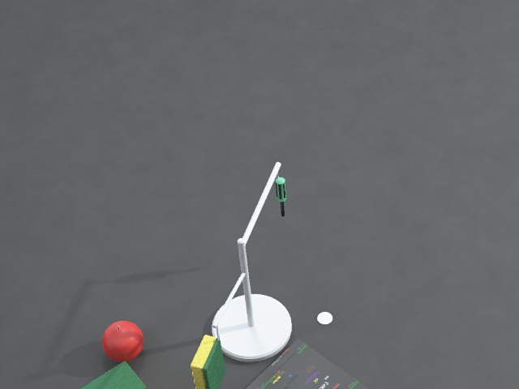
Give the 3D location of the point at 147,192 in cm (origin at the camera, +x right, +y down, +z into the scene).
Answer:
(-20.8, -0.4, 189.4)

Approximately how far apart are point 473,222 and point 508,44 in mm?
506

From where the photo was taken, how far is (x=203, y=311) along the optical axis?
1.695 m

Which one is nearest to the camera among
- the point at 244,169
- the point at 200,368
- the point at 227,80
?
the point at 200,368

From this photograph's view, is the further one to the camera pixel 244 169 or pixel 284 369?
pixel 244 169

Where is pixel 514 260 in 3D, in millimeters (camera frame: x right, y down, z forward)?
(430, 111, 1724)

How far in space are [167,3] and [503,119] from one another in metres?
0.807

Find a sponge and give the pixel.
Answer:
[208,364]

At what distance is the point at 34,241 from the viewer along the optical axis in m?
1.829

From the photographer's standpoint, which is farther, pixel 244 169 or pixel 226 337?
pixel 244 169

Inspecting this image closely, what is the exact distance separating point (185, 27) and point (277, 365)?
91.6 cm

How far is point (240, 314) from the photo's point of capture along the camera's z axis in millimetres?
1669

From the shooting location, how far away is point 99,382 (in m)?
1.578

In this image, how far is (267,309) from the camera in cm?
167.2

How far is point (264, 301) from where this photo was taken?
1684mm

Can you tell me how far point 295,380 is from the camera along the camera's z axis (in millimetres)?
1576

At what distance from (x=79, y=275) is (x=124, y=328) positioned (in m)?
0.200

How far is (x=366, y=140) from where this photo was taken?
76.74 inches
